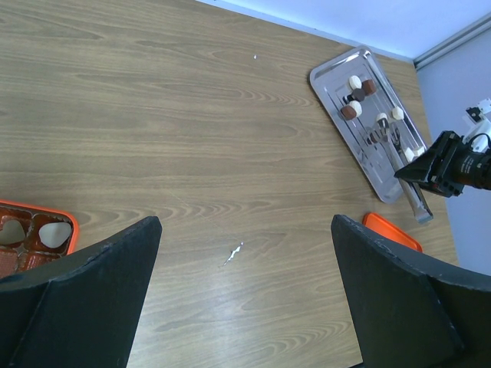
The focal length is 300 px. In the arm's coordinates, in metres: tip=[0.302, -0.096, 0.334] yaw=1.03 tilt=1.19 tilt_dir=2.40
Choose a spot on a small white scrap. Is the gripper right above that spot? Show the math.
Small white scrap: at (233, 254)
Where the gripper would land: (148, 252)
Gap right in the picture ≈ 0.135 m
Gap up in the picture ≈ 0.001 m
Picture right, in the arm's axes = (cos(yaw), sin(yaw)) = (cos(1.03), sin(1.03)) = (0.515, 0.857)
Picture up, in the arm's axes = (-sin(yaw), cos(yaw)) = (-0.857, 0.515)
Move = gap right × picture right + gap up × picture up = 0.135 × (0.515, 0.857) + 0.001 × (-0.857, 0.515) = (0.069, 0.116) m
Goal = tip + move = (0.302, -0.096) + (0.069, 0.116) = (0.371, 0.020) m
Distance to move = √(0.069² + 0.116²) = 0.135 m
Lined up (within 0.02 m)? 0.135 ≥ 0.02, so no
